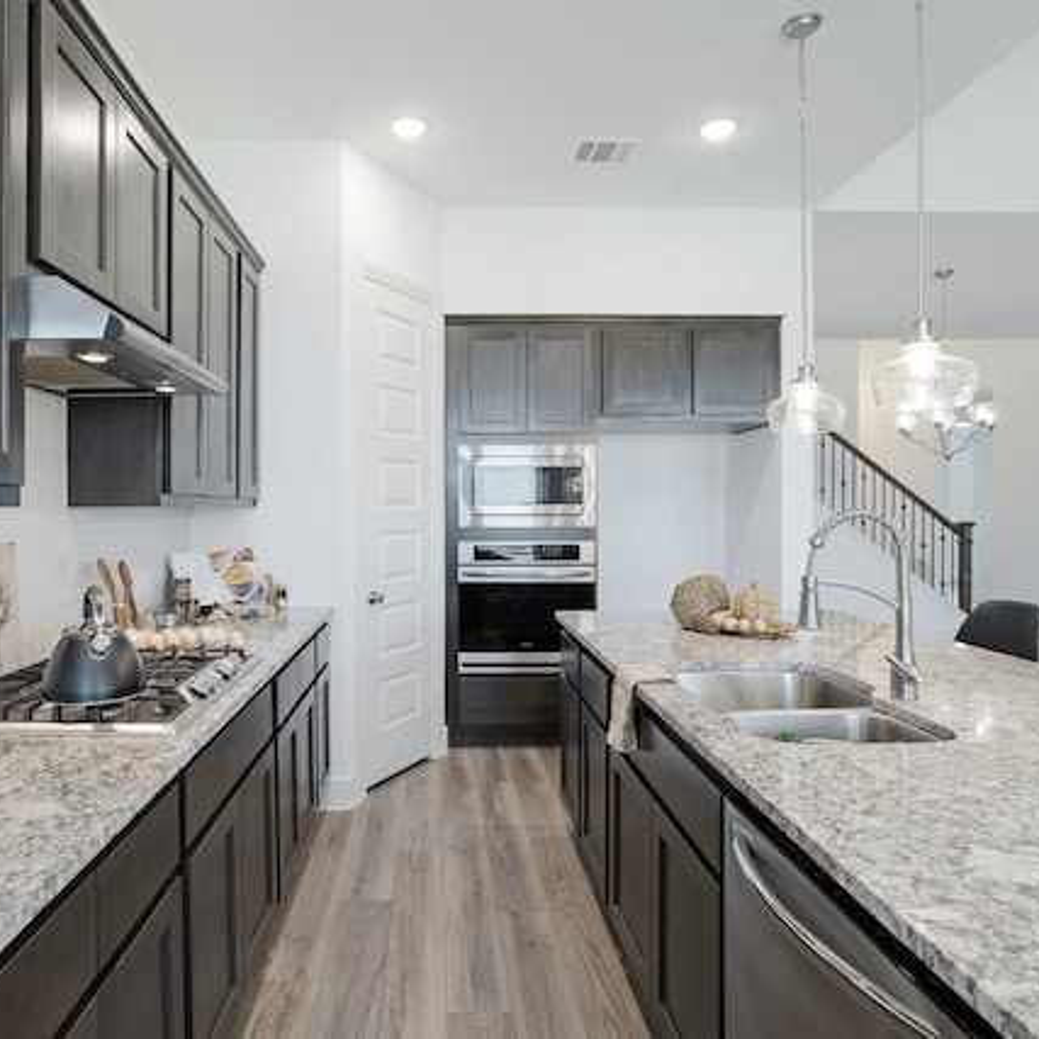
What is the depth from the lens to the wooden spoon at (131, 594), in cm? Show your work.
Edges: (118, 560), (139, 629)
True size across the view ≈ 25.6 cm
Size in pixels = √((139 - 118)² + (629 - 560)²) = 72 px
Focal length ≈ 770 px
Depth = focal length · true size / size in pixels = 770 · 25.6 / 72 = 273.8 cm
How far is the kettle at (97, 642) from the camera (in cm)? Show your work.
Edges: (91, 585), (91, 706)
True size across the view ≈ 27.6 cm
Size in pixels = 706 - 585 = 121 px
Depth = focal length · true size / size in pixels = 770 · 27.6 / 121 = 175.6 cm
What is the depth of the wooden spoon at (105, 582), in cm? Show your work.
Edges: (98, 557), (116, 602)
True size across the view ≈ 17.1 cm
Size in pixels = √((116 - 98)² + (602 - 557)²) = 48 px
Depth = focal length · true size / size in pixels = 770 · 17.1 / 48 = 274.3 cm
